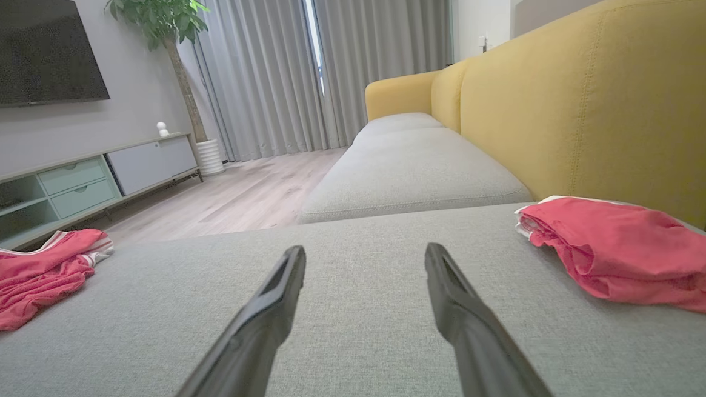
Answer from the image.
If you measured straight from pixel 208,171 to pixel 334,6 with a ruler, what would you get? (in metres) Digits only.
2.29
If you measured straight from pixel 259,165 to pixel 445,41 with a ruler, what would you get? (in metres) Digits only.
2.51
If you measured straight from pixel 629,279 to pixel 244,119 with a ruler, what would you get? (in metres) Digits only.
4.24
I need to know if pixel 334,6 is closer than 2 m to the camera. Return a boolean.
False
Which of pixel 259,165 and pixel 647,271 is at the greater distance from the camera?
pixel 259,165
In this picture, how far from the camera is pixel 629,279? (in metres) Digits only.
0.22
